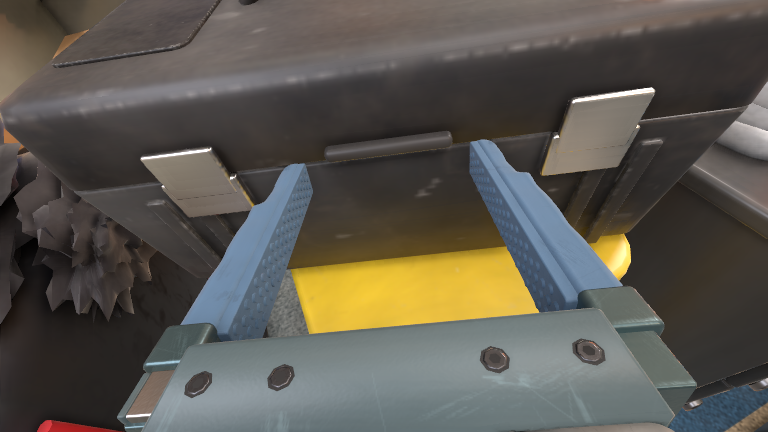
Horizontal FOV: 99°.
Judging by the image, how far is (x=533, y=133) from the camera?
180 millimetres

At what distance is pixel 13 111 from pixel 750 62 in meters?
0.35

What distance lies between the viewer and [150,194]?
7.99 inches

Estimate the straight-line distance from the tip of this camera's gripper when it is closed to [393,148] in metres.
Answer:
0.02

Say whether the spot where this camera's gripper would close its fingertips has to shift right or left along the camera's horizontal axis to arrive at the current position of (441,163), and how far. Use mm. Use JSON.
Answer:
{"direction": "right", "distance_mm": 32}

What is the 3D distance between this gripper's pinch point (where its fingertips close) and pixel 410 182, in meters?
0.04

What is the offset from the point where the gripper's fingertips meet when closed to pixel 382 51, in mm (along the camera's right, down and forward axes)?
(-3, -51, -16)

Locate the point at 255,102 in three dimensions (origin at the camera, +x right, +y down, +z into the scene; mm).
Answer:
(-62, -55, 160)

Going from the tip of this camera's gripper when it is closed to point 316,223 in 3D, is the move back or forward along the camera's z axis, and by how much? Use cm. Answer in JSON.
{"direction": "forward", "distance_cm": 7.0}

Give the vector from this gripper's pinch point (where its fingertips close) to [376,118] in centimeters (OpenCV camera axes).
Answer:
(-0.6, -2.6, 0.3)

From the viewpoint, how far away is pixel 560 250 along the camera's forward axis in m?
0.09

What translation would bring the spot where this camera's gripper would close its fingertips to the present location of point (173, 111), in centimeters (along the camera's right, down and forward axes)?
(-10.5, -2.7, -0.5)

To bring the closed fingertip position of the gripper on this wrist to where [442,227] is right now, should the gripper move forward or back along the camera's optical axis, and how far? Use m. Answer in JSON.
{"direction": "forward", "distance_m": 0.083}

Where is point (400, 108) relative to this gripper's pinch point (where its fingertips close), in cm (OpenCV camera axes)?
(0.6, -3.0, -0.1)

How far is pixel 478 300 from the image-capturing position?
0.836ft

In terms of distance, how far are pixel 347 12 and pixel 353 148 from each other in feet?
0.24

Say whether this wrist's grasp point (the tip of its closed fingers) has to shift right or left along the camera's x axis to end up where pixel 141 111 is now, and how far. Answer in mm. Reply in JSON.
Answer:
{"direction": "left", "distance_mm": 121}

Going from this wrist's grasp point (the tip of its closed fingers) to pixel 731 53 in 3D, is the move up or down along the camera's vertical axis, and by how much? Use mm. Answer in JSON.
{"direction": "up", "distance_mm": 50}

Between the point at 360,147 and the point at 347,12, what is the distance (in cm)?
7.4

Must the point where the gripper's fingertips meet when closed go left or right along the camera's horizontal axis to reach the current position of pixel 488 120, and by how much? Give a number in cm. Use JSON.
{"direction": "right", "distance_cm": 5.3}
